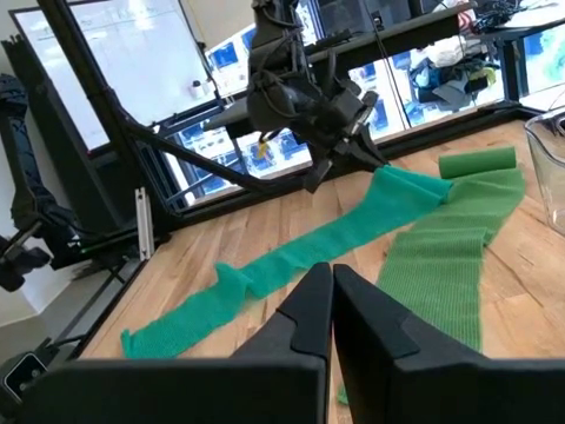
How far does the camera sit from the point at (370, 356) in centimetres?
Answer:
about 6.7 cm
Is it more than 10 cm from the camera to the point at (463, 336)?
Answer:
yes
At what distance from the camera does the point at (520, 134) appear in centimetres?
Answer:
about 61.6 cm
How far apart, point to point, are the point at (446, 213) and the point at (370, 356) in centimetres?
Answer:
about 44.4 cm
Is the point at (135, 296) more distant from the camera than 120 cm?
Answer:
no
